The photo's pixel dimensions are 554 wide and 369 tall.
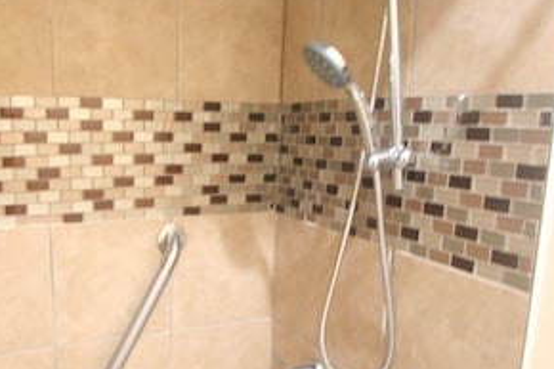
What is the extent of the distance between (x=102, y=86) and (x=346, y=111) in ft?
1.67

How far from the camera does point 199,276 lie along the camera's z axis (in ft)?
4.04

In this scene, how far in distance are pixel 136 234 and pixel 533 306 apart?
762mm

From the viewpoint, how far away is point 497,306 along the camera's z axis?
0.80 m

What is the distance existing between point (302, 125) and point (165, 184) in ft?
1.13

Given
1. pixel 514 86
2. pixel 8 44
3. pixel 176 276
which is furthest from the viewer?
pixel 176 276

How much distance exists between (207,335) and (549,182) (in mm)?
818

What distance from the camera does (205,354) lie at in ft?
4.12

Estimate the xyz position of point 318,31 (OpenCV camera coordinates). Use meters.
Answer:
(0.07, -0.32, 1.16)

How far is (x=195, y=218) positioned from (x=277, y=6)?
0.54 metres

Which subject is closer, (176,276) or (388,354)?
(388,354)

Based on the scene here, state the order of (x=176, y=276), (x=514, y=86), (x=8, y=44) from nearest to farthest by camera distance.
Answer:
(x=514, y=86)
(x=8, y=44)
(x=176, y=276)

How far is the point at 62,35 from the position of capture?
1021 mm

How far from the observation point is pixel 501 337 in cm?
80

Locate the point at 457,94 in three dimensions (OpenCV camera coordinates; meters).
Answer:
(0.26, -0.13, 0.86)

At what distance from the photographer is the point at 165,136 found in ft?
3.79

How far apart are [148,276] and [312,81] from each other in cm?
58

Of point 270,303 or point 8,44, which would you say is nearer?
point 8,44

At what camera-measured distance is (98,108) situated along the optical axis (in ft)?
3.51

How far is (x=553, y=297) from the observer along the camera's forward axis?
0.74 meters

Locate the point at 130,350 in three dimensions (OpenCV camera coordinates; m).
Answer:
(-0.33, 0.38, 1.10)

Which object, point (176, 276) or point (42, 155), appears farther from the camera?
point (176, 276)

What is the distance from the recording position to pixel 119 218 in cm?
111
